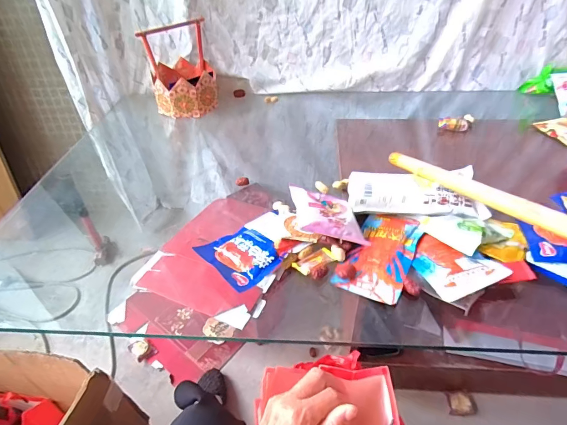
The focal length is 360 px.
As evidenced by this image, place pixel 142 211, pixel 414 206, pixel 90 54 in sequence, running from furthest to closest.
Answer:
1. pixel 142 211
2. pixel 90 54
3. pixel 414 206

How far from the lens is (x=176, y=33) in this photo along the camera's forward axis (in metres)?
0.985

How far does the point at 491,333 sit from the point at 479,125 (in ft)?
2.079

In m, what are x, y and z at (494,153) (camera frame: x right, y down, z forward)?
(0.657, -0.185, 1.125)

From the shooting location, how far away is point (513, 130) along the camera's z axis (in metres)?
1.066

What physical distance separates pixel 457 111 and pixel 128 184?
104.9 cm

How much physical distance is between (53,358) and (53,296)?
2.816 feet

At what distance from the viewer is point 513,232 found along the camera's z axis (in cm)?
56.8

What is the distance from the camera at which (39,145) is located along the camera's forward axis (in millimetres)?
1280

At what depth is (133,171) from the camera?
120.0 centimetres

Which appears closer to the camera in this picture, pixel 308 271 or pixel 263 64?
pixel 308 271

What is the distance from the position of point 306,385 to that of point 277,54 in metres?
0.885

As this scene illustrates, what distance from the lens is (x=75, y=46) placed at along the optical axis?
36.77 inches

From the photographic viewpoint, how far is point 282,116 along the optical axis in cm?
110.3

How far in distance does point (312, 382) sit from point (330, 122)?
0.876 meters

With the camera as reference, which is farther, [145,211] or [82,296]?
[145,211]

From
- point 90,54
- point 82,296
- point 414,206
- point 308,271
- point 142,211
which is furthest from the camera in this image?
point 142,211

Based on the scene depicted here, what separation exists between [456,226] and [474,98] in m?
0.663

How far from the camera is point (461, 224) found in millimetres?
545

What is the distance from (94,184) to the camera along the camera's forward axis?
3.927ft

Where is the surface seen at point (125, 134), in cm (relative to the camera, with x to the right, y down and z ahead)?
(-49.3, -24.4, 113.2)

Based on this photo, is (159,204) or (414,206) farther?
(159,204)

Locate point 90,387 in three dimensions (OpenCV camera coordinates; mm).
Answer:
(-264, 239, 494)
